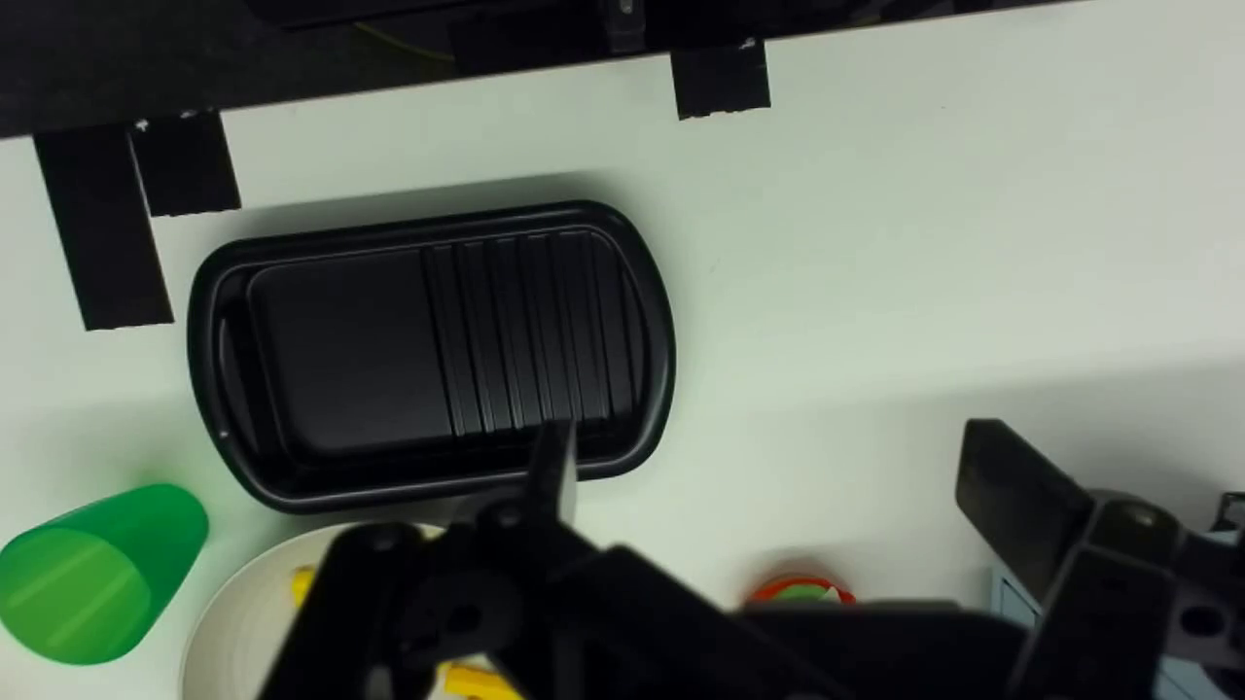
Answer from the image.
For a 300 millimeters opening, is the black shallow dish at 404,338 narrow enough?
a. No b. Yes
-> b
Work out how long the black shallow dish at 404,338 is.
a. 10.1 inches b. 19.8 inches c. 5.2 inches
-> a
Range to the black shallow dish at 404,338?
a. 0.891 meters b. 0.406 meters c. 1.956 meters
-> b
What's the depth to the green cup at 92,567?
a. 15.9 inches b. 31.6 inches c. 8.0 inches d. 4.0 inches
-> a
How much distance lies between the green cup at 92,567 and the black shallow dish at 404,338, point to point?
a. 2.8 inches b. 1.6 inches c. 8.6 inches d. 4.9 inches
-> c
